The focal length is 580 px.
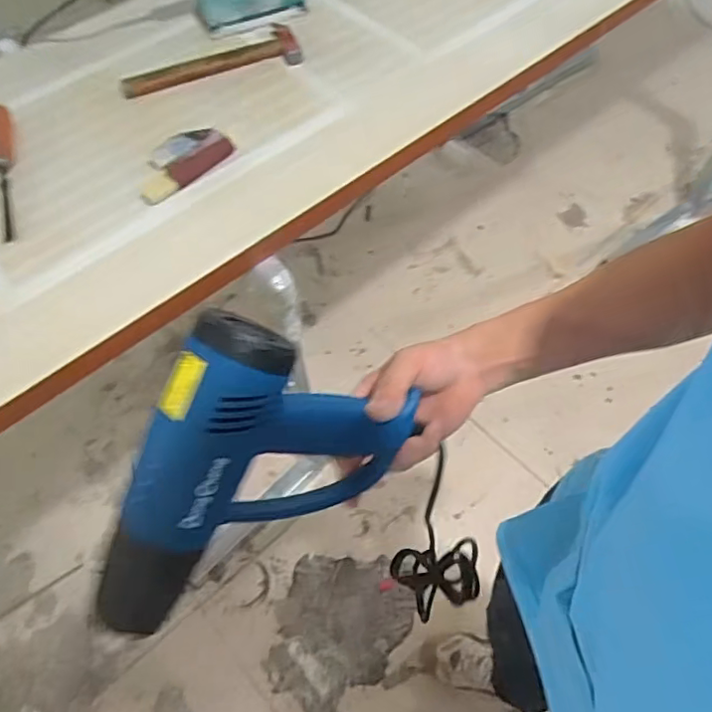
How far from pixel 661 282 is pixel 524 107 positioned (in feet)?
5.830

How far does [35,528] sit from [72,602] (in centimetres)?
19.5

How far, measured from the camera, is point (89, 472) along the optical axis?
1.448m

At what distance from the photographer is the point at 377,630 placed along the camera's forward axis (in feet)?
4.173

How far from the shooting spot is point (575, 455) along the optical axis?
57.75 inches

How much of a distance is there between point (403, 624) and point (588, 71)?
1.834 meters

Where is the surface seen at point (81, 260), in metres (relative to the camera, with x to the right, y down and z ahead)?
(-0.352, -0.123, 0.747)

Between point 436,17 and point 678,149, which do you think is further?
point 678,149

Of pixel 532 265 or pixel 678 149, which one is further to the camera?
pixel 678 149

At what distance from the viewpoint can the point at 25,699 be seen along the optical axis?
122.4 cm

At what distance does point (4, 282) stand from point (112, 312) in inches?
5.13

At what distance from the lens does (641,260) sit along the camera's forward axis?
460mm

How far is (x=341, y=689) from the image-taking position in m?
1.214

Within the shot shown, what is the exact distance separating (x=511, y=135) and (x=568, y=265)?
1.715 ft

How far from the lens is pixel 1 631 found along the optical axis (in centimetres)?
125.3

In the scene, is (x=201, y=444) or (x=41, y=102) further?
(x=41, y=102)

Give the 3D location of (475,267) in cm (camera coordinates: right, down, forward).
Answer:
(35.7, -26.5, 173.8)

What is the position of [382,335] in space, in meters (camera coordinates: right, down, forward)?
(0.073, -0.057, 1.625)

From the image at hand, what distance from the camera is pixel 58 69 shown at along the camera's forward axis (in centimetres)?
92.4

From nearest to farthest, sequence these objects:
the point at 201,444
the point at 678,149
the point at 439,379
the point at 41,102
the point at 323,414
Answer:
the point at 201,444 → the point at 323,414 → the point at 439,379 → the point at 41,102 → the point at 678,149

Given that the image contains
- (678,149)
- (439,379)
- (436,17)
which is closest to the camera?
(439,379)

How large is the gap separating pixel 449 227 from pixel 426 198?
0.122 m

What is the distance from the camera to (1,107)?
855 mm
